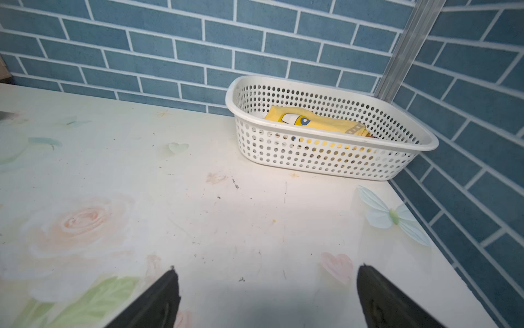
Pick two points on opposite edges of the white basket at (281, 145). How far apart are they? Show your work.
Physical span ≈ 30.5 cm
Edges: (234, 115), (434, 148)
Span in the image = √((434 - 234)² + (148 - 115)²) = 203 px
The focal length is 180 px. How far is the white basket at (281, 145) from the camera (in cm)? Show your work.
Distance from the camera = focal length × physical span / span in the image = 180 × 30.5 / 203 = 27.0 cm
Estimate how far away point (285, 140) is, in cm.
27.5
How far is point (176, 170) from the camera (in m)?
0.284
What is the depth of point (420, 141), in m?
0.333
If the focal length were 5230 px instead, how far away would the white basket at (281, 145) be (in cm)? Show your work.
Distance from the camera = focal length × physical span / span in the image = 5230 × 30.5 / 203 = 785.8 cm
